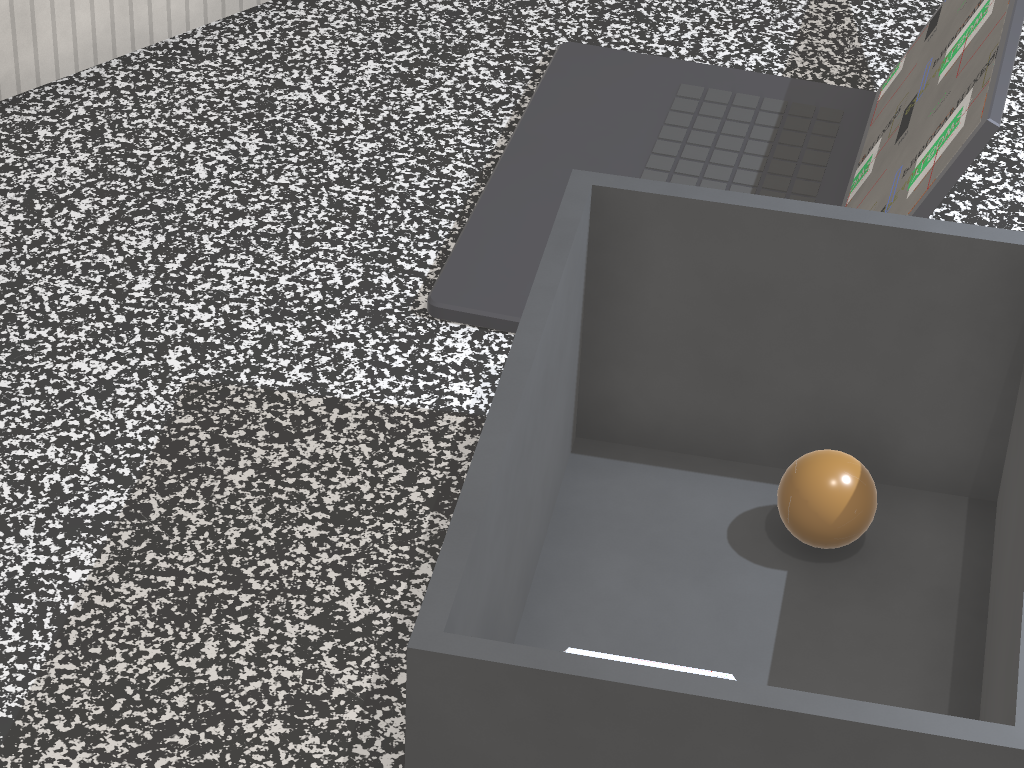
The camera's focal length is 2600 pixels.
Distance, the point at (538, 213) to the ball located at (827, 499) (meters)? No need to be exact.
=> 0.3
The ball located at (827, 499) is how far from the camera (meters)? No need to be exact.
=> 1.4
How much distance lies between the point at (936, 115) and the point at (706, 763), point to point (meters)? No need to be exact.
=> 0.6
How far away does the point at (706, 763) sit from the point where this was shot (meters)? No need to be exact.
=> 1.1
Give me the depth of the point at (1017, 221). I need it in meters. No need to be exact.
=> 1.7
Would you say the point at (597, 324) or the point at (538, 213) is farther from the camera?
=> point at (538, 213)
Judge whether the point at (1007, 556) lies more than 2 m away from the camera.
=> no
